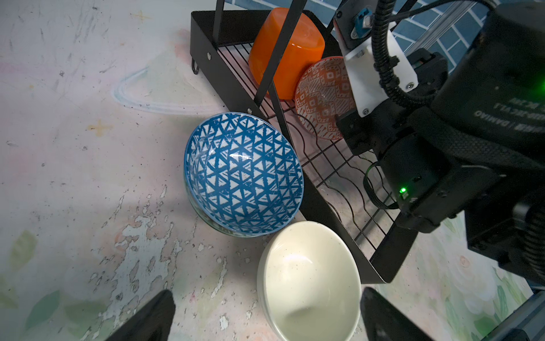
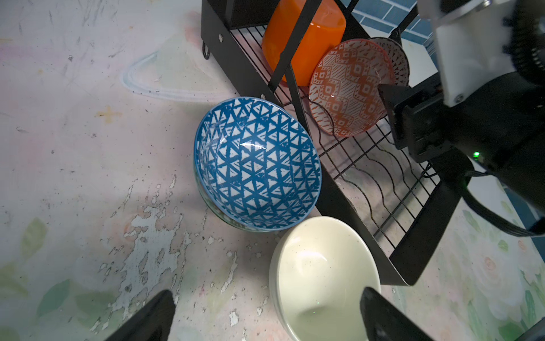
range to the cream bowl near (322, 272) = 22.3 centimetres
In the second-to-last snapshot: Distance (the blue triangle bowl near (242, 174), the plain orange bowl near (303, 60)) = 18.1 centimetres
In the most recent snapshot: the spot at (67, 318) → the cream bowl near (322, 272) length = 24.1 centimetres
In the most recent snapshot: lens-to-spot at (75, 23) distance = 25.1 centimetres
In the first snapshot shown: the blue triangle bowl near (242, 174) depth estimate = 22.8 centimetres
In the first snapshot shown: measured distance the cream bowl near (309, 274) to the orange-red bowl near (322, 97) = 24.2 centimetres
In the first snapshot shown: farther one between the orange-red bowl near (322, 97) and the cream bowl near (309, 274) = the orange-red bowl
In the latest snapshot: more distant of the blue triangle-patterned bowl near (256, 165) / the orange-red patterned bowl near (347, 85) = the orange-red patterned bowl
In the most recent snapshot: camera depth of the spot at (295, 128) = 19.8 centimetres
